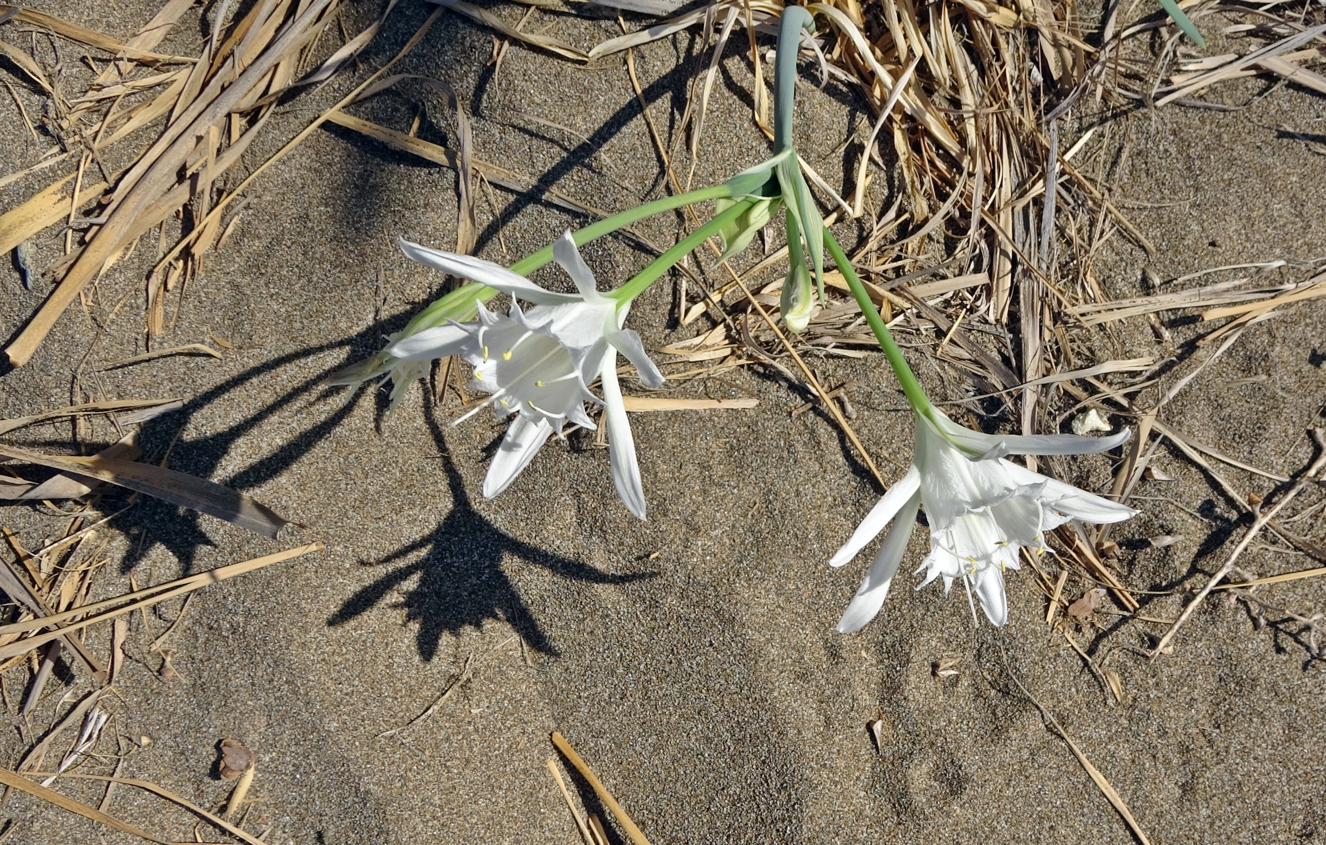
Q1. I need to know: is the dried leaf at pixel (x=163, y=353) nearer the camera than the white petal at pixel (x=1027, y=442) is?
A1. No

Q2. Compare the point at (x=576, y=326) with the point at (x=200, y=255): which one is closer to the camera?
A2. The point at (x=576, y=326)

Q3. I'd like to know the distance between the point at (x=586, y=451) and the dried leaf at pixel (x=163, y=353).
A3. 0.146 meters

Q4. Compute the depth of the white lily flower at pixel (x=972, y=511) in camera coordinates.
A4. 0.252 meters

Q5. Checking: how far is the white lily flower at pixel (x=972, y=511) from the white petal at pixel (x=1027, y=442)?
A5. 0.024 meters

